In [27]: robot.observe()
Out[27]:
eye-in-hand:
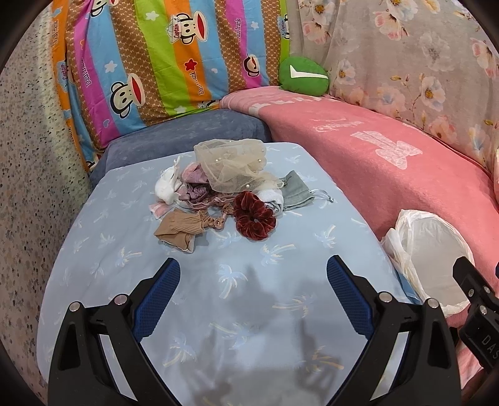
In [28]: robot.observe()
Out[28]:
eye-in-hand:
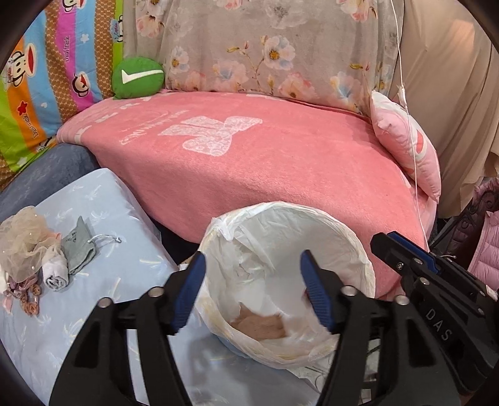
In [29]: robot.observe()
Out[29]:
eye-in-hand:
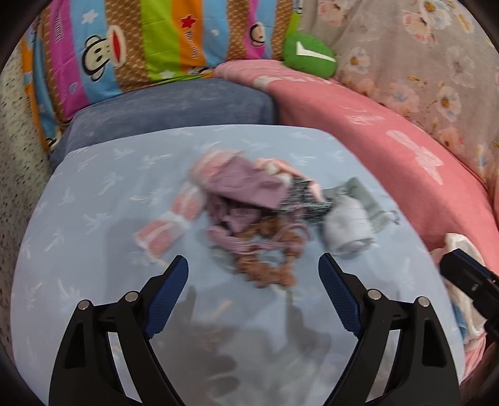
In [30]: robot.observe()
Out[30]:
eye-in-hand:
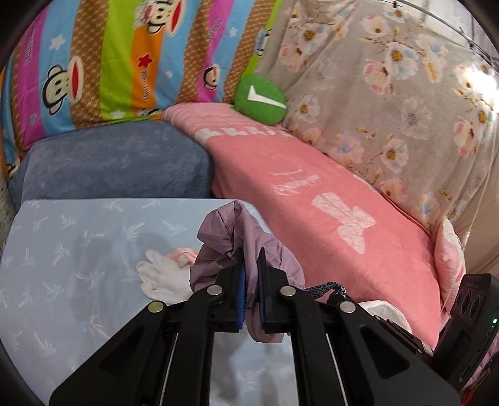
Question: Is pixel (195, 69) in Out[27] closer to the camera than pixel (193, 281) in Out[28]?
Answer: No.

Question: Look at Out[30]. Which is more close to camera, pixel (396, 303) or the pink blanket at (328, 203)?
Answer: Pixel (396, 303).

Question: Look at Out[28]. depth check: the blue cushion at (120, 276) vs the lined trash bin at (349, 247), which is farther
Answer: The lined trash bin.

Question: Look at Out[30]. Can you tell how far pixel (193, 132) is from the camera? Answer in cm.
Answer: 72.1 centimeters.

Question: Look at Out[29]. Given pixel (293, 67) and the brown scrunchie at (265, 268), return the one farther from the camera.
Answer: Pixel (293, 67).

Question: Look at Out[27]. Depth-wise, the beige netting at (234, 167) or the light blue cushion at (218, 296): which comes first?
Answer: The light blue cushion.

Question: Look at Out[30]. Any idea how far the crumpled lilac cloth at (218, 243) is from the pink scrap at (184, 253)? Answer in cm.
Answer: 19.9 centimeters.

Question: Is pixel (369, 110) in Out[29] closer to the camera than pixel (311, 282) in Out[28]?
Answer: No.

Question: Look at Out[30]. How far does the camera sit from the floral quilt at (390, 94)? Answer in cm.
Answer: 66.6 centimeters.

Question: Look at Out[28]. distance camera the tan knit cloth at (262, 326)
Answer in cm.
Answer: 30.3 centimeters.

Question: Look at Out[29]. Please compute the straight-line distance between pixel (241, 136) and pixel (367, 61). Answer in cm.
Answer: 100.1 centimeters.

